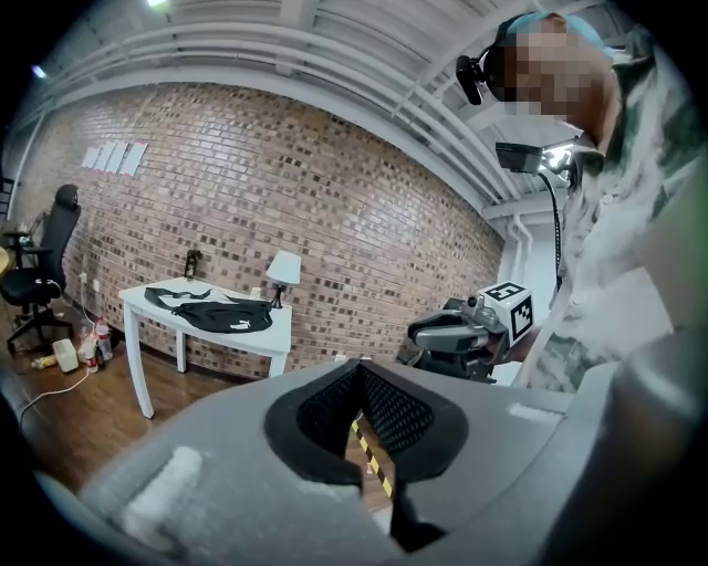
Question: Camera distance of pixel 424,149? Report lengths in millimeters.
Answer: Approximately 1426 mm

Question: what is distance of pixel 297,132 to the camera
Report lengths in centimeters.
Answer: Approximately 101 cm

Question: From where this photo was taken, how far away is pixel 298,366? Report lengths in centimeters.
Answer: Approximately 122 cm

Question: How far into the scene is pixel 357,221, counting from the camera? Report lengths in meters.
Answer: Approximately 1.27 m

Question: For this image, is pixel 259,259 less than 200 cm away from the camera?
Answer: Yes

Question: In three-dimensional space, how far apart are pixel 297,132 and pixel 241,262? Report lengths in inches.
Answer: Approximately 43 in

